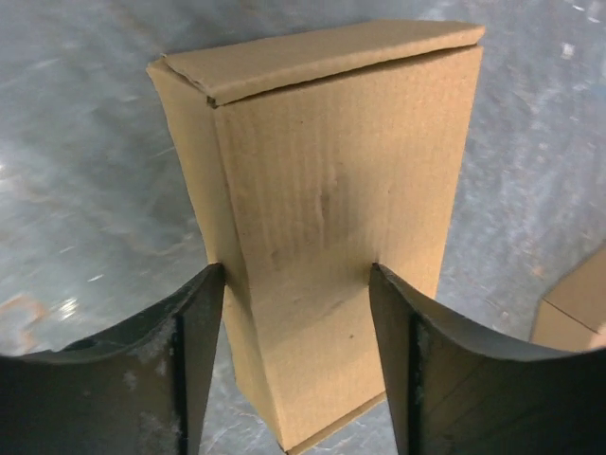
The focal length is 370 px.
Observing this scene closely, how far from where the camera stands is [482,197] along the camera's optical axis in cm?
25.8

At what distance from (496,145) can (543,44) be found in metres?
0.061

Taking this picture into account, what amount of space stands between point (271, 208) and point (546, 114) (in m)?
0.234

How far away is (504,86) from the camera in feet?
0.697

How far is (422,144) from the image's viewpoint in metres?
0.134

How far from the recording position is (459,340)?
0.244 feet

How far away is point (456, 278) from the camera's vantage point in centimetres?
29.6

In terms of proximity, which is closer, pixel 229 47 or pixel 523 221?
pixel 229 47

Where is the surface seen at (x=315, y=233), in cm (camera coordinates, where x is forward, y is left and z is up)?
(12.7, -0.5, -0.2)

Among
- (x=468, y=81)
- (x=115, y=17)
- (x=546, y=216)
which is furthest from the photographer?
(x=546, y=216)

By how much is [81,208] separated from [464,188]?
0.709 ft

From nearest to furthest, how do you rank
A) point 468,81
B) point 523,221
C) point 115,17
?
1. point 115,17
2. point 468,81
3. point 523,221

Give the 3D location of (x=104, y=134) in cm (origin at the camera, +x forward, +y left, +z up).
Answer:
(12.1, 6.5, 3.1)

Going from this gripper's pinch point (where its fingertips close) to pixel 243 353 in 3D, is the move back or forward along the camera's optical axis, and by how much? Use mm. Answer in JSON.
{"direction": "forward", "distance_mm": 21}

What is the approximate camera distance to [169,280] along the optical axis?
6.32 inches

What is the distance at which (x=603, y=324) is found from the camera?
0.384 meters

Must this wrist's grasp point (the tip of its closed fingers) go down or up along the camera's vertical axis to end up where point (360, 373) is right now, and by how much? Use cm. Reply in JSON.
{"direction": "down", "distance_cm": 5.4}

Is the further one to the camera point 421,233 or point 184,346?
point 421,233

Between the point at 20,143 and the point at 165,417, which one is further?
the point at 20,143

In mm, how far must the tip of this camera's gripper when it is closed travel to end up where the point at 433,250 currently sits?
67

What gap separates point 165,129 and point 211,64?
3.6cm

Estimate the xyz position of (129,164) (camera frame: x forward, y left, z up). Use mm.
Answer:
(129, 60, 22)

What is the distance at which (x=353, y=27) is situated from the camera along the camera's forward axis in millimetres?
140

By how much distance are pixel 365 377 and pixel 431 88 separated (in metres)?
0.138

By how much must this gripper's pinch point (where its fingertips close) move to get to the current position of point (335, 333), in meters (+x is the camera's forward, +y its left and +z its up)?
(0.008, -0.017, -0.027)

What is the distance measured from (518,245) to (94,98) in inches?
13.33

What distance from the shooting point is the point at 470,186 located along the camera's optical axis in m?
0.243
